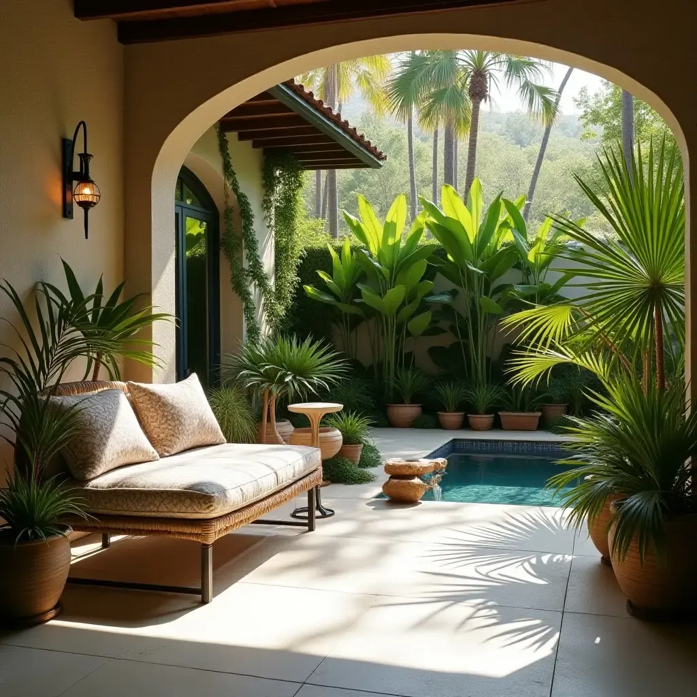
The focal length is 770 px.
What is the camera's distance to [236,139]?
8523 mm

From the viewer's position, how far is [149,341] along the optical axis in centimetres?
531

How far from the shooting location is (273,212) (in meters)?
9.56

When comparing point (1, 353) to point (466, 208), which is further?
point (466, 208)

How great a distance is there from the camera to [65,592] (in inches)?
156

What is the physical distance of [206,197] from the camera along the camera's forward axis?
28.0ft

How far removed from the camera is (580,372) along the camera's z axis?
10398 mm

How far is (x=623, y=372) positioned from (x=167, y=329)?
127 inches

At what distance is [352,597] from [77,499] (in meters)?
1.45

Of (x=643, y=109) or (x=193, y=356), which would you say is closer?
(x=193, y=356)

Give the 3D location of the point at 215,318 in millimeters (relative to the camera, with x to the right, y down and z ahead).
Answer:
(-1513, -337, 8789)

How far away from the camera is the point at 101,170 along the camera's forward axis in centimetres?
532

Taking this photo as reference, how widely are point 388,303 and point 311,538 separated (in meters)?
5.65

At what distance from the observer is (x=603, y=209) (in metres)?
4.34

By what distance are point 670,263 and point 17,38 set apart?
12.9 ft

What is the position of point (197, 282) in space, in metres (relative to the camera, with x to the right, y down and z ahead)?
(-1.63, -0.72, 8.36)

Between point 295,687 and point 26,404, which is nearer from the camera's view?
point 295,687

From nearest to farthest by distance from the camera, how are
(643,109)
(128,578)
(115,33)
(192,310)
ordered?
(128,578) → (115,33) → (192,310) → (643,109)

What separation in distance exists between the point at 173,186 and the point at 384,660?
3985 mm

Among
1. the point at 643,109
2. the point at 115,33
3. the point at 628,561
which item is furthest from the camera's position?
the point at 643,109

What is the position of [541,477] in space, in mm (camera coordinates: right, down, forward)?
(1955, 1307, 7832)

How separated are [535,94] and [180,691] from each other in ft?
61.2

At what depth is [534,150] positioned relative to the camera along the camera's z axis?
38.4m
